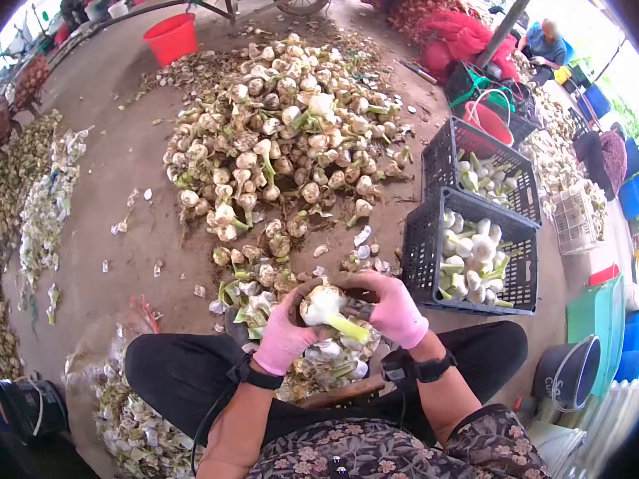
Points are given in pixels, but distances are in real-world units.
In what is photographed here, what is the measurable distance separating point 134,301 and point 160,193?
393 mm

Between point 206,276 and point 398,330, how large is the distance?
1.945ft

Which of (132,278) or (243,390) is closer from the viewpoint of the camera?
(243,390)

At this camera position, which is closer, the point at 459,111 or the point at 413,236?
the point at 413,236

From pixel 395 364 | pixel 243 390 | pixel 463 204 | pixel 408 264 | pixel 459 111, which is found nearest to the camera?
pixel 243 390

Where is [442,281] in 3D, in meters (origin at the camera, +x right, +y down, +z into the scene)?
(0.353, 0.121, 0.637)

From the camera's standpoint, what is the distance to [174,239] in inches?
27.78

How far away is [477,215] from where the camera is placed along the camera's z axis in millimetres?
631

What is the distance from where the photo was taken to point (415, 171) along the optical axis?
2.769 ft

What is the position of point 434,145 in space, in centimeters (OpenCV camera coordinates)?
(41.8, -33.5, 76.9)

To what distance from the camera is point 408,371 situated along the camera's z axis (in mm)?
307

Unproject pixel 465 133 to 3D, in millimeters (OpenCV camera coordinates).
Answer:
(523, -373, 703)

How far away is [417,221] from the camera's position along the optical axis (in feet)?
2.355

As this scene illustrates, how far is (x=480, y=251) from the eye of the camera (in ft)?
1.805

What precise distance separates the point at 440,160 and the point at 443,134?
0.312 ft

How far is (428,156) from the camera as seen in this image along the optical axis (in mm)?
814

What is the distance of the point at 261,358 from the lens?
29.2 cm

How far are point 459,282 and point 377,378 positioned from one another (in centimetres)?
32.8

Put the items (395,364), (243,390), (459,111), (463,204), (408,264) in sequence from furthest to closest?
1. (459,111)
2. (408,264)
3. (463,204)
4. (395,364)
5. (243,390)

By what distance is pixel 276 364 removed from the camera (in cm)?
29.3

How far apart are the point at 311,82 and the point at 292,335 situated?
722 millimetres

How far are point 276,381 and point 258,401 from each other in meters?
0.042

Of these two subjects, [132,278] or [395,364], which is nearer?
[395,364]
